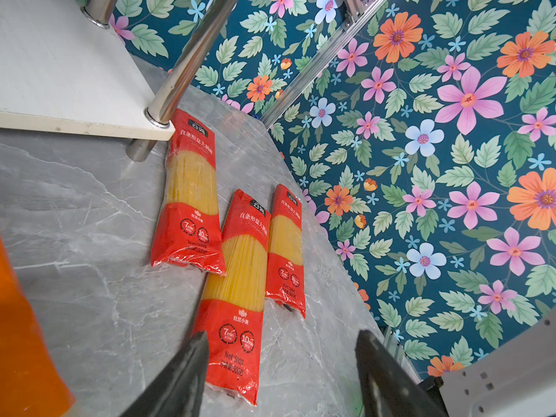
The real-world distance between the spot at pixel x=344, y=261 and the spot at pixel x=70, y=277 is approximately 64.7 centimetres.
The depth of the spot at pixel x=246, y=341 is 26.0 centimetres.
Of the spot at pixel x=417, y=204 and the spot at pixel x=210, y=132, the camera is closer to the spot at pixel x=210, y=132.
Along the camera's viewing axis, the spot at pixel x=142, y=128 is 27.3 centimetres out.
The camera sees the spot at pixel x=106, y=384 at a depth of 18.5 centimetres.
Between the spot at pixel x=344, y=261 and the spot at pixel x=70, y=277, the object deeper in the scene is the spot at pixel x=344, y=261.
